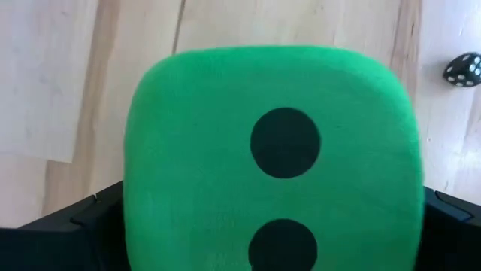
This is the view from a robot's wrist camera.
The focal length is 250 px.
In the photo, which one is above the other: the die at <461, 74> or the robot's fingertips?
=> the die at <461, 74>
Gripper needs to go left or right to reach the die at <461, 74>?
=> right
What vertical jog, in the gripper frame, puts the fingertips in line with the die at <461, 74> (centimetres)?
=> up: 4.0
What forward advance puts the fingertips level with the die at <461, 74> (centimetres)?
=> 4.0
